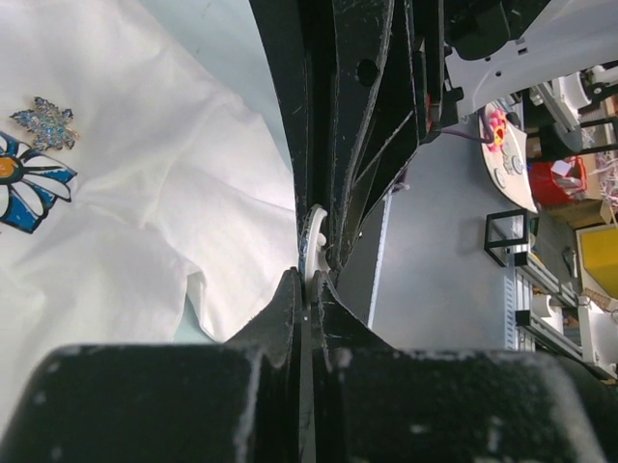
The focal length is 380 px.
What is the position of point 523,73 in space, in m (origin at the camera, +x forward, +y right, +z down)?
(0.352, 0.199, -0.151)

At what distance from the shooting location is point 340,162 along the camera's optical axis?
0.147 metres

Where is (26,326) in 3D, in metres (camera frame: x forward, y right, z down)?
(0.238, -0.182, 0.059)

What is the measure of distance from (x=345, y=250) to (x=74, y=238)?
0.208 m

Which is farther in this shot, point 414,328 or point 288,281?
point 414,328

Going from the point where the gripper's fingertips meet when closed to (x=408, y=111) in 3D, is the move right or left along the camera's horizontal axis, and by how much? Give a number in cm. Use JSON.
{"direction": "right", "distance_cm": 4.6}

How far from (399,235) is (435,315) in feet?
0.414

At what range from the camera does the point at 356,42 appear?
0.424 ft

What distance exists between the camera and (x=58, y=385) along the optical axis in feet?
0.107

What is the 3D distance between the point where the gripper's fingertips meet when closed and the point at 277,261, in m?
0.222

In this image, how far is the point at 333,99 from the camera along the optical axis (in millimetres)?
145

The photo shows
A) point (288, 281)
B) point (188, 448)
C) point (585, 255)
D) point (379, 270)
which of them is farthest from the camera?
point (585, 255)

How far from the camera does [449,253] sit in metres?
0.589

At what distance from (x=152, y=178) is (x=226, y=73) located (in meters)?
0.152

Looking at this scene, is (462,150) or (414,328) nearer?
(414,328)

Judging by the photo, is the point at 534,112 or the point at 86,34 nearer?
the point at 86,34

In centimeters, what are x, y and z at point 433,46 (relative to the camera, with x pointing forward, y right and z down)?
(16.2, 5.2, -8.1)

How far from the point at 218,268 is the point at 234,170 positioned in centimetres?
9.6

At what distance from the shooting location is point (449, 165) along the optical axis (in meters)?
0.654

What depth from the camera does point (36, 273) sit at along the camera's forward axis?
0.809 feet

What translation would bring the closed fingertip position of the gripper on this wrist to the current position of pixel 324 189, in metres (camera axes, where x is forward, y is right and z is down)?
(0.004, 0.007, -0.036)

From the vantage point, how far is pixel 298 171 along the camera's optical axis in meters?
0.154

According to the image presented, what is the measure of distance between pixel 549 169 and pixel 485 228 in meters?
2.652

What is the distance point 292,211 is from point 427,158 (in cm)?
32.2

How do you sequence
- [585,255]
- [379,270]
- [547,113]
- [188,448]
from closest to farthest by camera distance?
1. [188,448]
2. [379,270]
3. [547,113]
4. [585,255]

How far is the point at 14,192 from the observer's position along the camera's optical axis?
248mm

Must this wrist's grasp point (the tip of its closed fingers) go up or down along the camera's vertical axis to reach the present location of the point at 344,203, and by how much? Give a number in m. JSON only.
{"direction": "up", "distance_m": 0.030}
